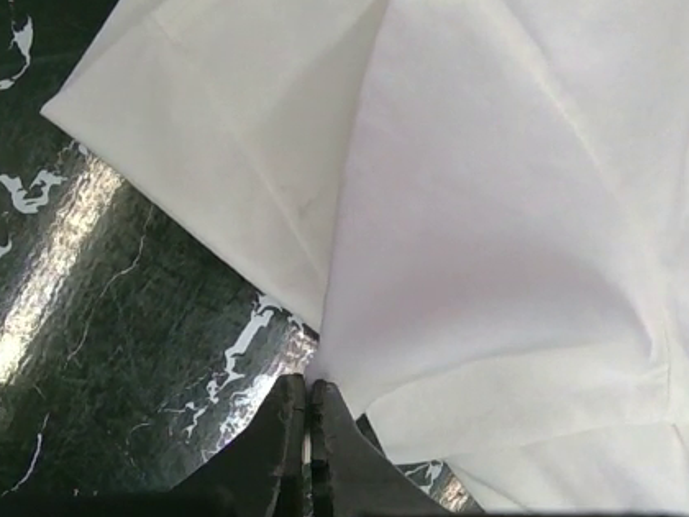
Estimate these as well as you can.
1. Under 180 mm from the camera, the point at (x=45, y=356)?
Nope
2. Judging from the image, how far is the point at (x=661, y=501) from the point at (x=433, y=253)? I need it in mm.
Approx. 179 mm
3. how far away is the point at (x=634, y=504) from the camera in this shot
I need it in mm.
Approx. 312 mm
4. depth from camera for the point at (x=468, y=337)
I need it in mm.
Approx. 281 mm
5. What is the distance between the camera and the point at (x=433, y=253)? I need it in mm.
Approx. 277 mm
6. distance from camera to the point at (x=305, y=242)? I need it in mm.
Approx. 279 mm
